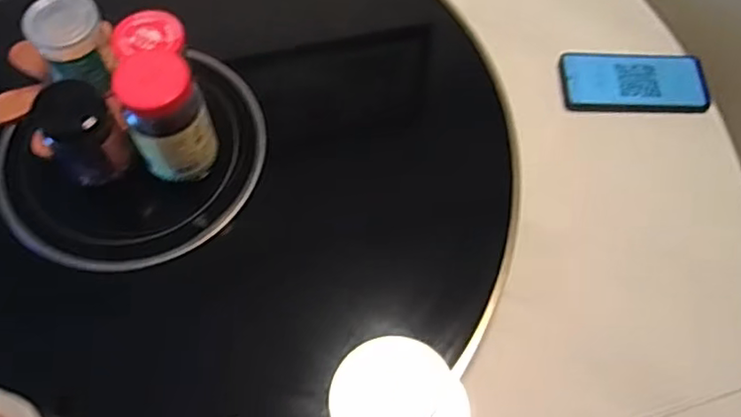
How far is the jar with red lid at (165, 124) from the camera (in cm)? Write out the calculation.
Edges: (139, 51), (193, 180)
Actual size across the view ~ 12.9 cm
Apparent size = sqrt((193 - 139)**2 + (180 - 51)**2) = 140 px
Focal length ~ 620 px
Depth = focal length * actual size / apparent size = 620 * 12.9 / 140 = 57.1 cm
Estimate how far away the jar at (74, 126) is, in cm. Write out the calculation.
Edges: (48, 85), (115, 180)
Actual size across the view ~ 11.0 cm
Apparent size = sqrt((115 - 48)**2 + (180 - 85)**2) = 116 px
Depth = focal length * actual size / apparent size = 620 * 11.0 / 116 = 58.8 cm
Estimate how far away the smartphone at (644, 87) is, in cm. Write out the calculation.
Edges: (561, 82), (706, 84)
Actual size across the view ~ 17.2 cm
Apparent size = sqrt((706 - 561)**2 + (84 - 82)**2) = 145 px
Depth = focal length * actual size / apparent size = 620 * 17.2 / 145 = 73.5 cm
